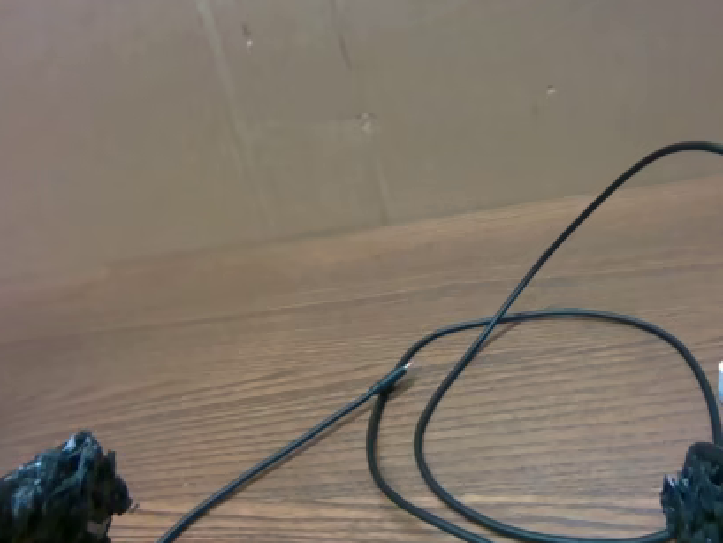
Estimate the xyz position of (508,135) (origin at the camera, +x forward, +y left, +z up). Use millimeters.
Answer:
(573, -151, 139)

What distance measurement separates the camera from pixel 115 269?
0.748 metres

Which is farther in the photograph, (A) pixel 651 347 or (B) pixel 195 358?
(B) pixel 195 358

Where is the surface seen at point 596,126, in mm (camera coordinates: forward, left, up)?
(548, -233, 143)

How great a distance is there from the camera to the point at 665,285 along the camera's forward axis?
409 mm

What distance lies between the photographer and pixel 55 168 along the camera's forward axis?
0.724 meters

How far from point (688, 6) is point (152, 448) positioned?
568mm

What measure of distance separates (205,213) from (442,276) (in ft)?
1.086

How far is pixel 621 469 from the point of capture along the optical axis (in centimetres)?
28.7

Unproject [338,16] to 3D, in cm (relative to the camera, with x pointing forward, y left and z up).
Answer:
(56.2, 2.2, 25.1)

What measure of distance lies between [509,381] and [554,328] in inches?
2.46

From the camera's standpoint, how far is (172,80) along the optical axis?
635 millimetres

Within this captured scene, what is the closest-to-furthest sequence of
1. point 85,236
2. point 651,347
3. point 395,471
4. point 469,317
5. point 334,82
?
point 395,471 < point 651,347 < point 469,317 < point 334,82 < point 85,236

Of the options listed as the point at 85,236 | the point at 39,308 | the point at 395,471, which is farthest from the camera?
the point at 85,236

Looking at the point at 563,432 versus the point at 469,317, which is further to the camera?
the point at 469,317

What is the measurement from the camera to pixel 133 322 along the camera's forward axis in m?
0.596

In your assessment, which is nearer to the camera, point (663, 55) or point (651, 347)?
point (651, 347)

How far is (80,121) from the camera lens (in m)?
0.686

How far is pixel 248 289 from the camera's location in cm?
59.5

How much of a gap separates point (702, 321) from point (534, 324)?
111mm

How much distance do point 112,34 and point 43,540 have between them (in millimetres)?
658

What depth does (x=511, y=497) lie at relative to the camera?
0.956 ft

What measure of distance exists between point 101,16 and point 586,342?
58.4cm
